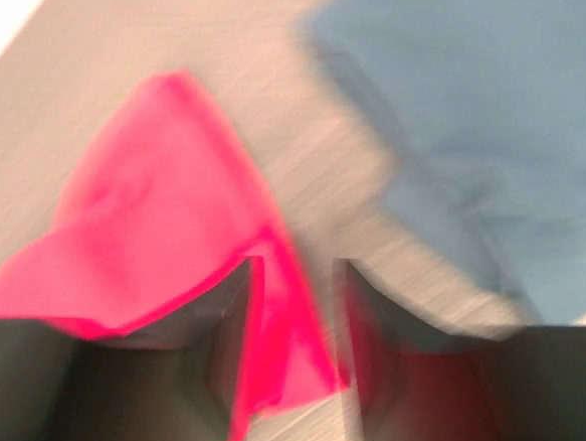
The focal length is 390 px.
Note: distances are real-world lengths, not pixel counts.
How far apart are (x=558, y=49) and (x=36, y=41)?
39.9 cm

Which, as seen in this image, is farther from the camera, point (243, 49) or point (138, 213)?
point (138, 213)

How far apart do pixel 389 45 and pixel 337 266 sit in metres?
0.14

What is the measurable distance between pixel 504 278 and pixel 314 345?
0.376 feet

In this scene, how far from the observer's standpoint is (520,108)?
19.6 cm

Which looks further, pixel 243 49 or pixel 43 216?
pixel 43 216

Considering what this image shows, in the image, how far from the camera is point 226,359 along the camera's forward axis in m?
0.10

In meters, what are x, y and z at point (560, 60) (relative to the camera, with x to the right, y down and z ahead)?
(0.138, -0.082, 0.198)

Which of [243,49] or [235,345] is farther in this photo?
[243,49]

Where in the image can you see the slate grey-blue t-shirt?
(482, 113)

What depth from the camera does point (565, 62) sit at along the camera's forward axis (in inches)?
7.75

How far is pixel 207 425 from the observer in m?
0.08

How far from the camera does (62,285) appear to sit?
33.3 cm

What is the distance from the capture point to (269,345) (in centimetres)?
24.4

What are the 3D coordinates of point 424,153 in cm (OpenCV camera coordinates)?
(7.2, -3.6, 21.2)

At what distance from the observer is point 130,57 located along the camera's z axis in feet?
1.02

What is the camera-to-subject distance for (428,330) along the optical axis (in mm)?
80

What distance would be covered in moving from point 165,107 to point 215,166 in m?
0.07
